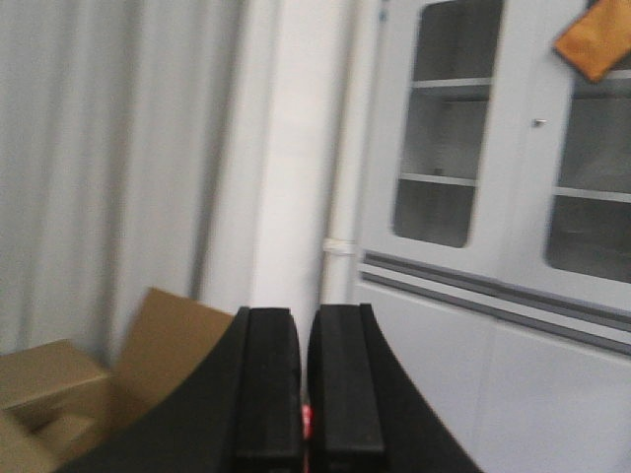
Q: Looking at this photo, what's the depth of the spot at pixel column 507, row 444? [meters] A rough figure will do.
A: roughly 1.2 metres
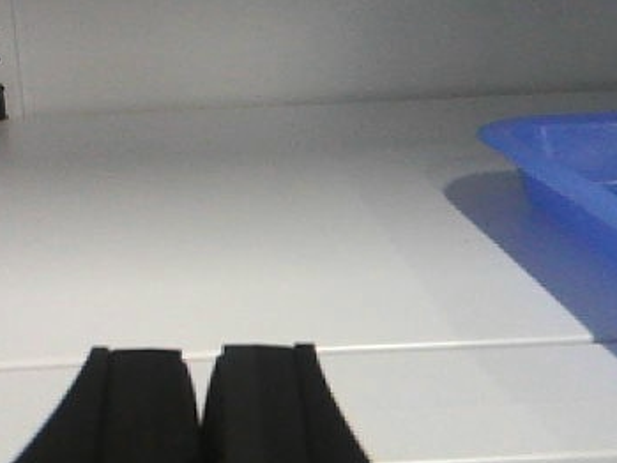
Q: Looking at this photo, what's the depth of the spot at pixel column 110, row 458? [meters] A rough figure will do.
A: roughly 0.1 metres
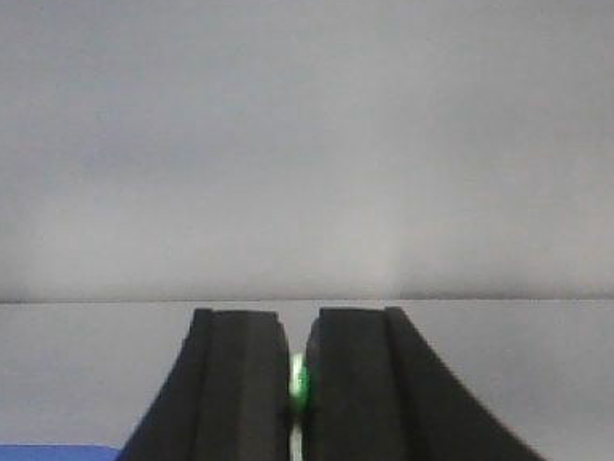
Q: Looking at this photo, what's the depth of the spot at pixel column 118, row 429? [meters] A rough figure will do.
A: roughly 0.4 metres
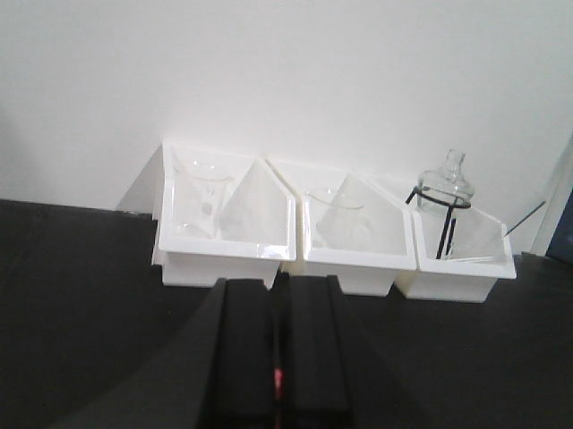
Q: Looking at this photo, what's the depth of the spot at pixel column 21, row 70? [meters] A rough figure will do.
A: roughly 0.6 metres
